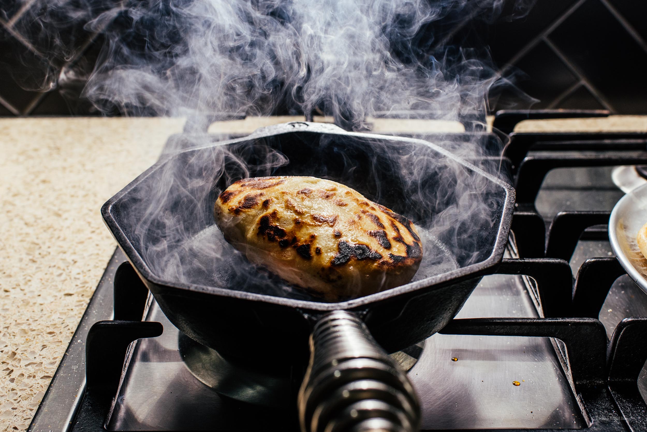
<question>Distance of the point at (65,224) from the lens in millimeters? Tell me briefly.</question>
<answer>Maybe 529mm.</answer>
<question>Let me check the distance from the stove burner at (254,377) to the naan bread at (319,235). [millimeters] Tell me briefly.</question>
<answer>About 107mm.</answer>
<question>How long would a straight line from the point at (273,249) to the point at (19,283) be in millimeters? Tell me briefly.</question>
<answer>Around 232mm, point to point.</answer>
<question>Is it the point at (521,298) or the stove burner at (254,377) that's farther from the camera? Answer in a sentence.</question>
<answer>I think the point at (521,298).</answer>
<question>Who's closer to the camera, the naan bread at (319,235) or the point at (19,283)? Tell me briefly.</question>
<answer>The naan bread at (319,235), by the look of it.</answer>
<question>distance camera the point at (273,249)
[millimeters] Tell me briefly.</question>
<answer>376mm or so.</answer>
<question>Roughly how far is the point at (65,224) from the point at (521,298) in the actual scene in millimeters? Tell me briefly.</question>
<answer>430mm or so.</answer>
